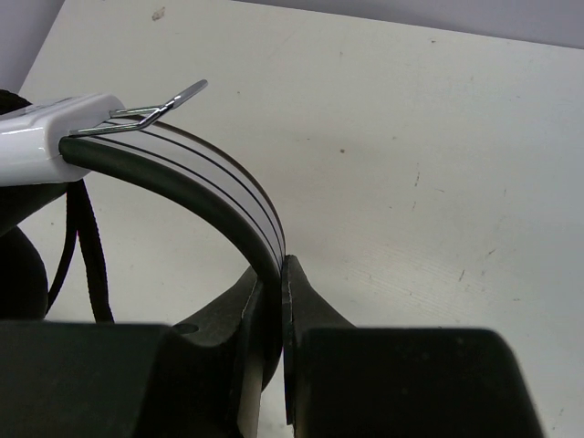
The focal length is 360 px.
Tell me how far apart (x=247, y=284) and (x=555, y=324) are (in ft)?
1.421

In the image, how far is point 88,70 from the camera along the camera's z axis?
2.305 feet

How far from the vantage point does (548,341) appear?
15.56 inches

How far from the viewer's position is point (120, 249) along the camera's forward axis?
58.5 cm

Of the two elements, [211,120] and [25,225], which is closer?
[211,120]

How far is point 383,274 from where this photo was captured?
1.513 ft

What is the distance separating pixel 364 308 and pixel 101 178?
1.643 ft

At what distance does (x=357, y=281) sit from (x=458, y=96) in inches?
11.36

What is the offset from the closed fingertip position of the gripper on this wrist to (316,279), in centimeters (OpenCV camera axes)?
(3.9, 5.8, 33.4)

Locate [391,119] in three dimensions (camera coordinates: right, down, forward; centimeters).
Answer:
(14.1, -14.8, 50.4)

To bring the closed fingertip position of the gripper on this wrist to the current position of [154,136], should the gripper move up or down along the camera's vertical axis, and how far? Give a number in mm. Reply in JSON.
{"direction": "up", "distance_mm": 41}

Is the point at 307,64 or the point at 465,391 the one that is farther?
the point at 307,64

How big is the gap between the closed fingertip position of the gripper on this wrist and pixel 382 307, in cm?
33.8

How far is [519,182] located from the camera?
1.443ft

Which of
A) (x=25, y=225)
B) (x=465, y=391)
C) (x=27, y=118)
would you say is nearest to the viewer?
(x=465, y=391)

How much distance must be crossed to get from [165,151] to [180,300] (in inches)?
18.76

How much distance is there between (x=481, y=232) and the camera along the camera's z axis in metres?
0.440

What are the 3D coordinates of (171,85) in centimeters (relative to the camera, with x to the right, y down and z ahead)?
(-21.6, -24.8, 63.3)

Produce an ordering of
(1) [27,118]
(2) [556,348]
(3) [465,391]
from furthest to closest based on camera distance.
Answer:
(2) [556,348] → (1) [27,118] → (3) [465,391]

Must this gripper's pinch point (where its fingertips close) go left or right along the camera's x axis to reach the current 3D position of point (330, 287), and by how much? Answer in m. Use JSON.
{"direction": "right", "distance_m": 0.057}

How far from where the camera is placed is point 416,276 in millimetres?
449

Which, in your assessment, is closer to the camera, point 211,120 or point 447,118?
point 447,118

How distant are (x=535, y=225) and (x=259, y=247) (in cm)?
43.8

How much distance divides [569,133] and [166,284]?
584mm

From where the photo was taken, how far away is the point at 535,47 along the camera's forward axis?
1.545 feet

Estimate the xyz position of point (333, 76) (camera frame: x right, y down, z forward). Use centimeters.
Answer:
(6.3, -22.7, 54.6)

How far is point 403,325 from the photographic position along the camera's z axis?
441mm
